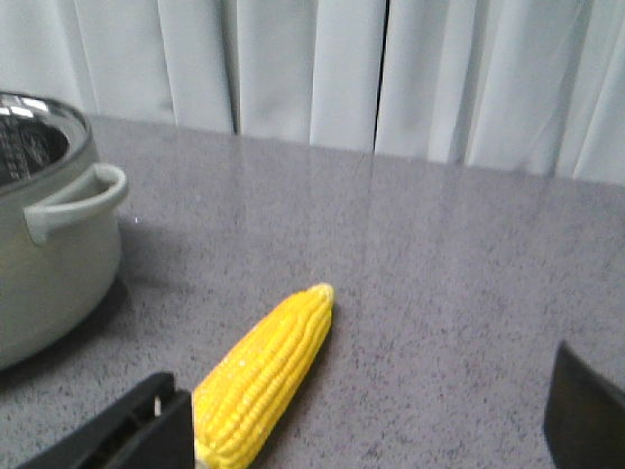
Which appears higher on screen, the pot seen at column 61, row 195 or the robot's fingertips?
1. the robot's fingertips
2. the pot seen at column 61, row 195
2.
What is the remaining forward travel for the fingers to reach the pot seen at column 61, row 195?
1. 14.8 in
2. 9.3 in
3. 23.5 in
2.
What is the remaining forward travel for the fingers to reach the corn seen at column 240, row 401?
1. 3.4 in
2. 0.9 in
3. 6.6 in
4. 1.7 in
3.
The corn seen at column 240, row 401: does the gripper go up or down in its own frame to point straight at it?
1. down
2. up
1.
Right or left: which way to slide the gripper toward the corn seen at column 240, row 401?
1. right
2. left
2.
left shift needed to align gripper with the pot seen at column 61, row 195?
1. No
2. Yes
2.
